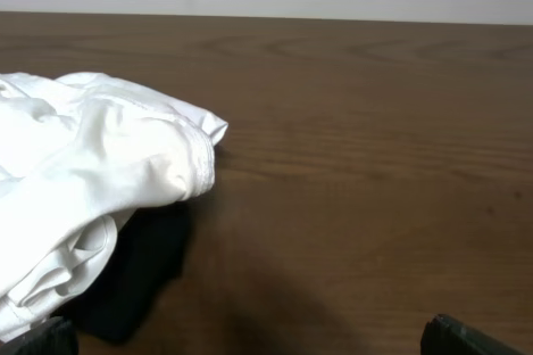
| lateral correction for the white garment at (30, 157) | left |
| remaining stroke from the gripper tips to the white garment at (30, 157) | 0.131m |
